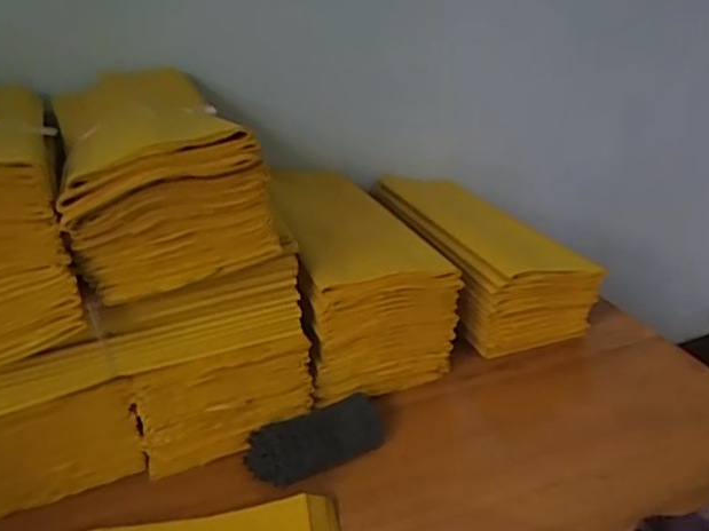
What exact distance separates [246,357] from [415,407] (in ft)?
0.530

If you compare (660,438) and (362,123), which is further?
(362,123)

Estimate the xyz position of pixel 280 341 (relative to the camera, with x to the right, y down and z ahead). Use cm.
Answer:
(-6.2, 6.3, 53.0)

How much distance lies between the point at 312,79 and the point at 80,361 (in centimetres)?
30.9

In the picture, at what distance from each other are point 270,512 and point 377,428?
122 mm

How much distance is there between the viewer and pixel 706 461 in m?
0.495

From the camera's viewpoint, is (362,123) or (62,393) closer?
(62,393)

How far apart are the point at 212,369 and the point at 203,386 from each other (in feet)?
0.056

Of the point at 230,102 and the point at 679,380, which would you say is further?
the point at 230,102

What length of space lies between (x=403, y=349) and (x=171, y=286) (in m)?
0.223

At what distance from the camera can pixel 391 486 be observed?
19.27 inches

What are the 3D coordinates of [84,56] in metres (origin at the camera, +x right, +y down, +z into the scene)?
(-0.296, -0.229, 0.704)

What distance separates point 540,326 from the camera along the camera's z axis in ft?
2.100

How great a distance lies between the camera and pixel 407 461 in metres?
0.512

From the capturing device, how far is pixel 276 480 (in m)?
0.495

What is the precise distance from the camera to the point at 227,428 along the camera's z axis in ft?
1.745

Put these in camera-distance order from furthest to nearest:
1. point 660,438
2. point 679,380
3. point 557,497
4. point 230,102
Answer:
1. point 230,102
2. point 679,380
3. point 660,438
4. point 557,497

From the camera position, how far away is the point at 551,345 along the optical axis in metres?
0.652

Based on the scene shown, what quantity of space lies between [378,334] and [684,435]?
0.269 m

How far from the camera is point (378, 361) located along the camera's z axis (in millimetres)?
576

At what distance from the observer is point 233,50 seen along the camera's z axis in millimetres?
623

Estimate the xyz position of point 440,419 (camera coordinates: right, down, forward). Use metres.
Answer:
(0.076, 0.136, 0.561)

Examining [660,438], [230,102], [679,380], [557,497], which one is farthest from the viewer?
[230,102]
